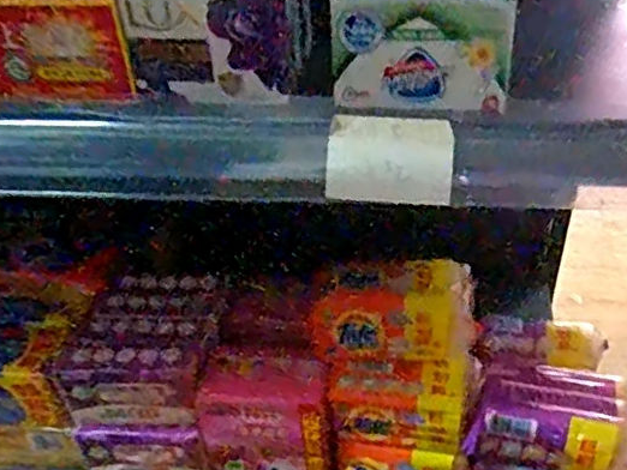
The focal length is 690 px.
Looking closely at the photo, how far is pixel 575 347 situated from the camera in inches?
26.21

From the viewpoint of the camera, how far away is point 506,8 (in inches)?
14.52

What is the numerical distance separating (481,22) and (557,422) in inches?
12.15

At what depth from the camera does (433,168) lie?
38.2 centimetres

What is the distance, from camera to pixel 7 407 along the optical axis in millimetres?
625

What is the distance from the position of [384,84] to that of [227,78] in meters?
0.09

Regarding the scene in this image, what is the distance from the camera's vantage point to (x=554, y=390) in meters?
0.53

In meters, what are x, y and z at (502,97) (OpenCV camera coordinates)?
(0.106, -0.075, 0.385)

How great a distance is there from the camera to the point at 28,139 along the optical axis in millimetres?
431

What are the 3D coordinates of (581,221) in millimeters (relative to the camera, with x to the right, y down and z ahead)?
(701, -32, 1770)

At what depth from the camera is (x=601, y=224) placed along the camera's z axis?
69.51 inches

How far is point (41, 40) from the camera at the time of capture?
422 mm

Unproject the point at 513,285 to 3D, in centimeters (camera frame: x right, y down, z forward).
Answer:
(24.4, 6.3, 82.2)

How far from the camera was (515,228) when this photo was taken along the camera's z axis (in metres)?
0.81

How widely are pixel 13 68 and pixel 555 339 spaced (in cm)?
52.2

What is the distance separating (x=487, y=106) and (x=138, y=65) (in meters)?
0.20

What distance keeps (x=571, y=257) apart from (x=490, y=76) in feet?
4.77

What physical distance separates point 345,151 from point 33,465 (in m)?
0.48
